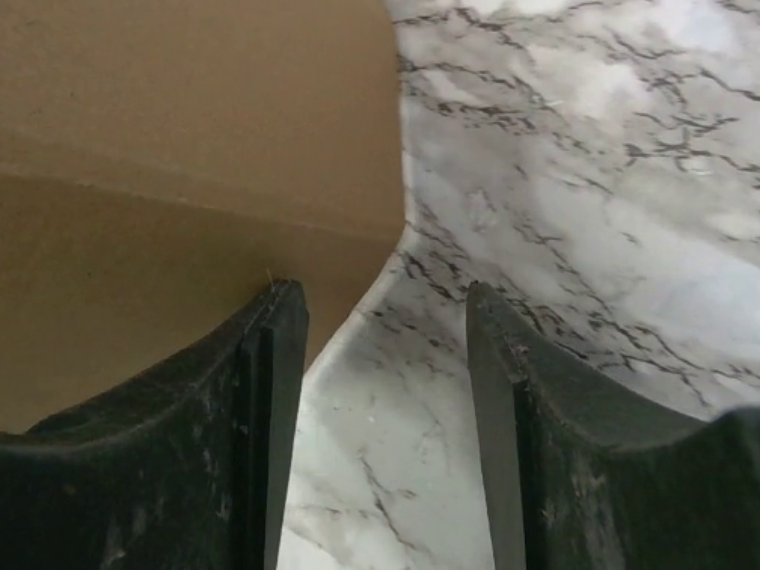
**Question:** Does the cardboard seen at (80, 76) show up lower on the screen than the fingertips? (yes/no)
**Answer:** No

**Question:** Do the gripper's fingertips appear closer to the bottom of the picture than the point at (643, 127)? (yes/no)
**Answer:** Yes

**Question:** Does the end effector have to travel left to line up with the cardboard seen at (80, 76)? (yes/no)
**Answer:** Yes

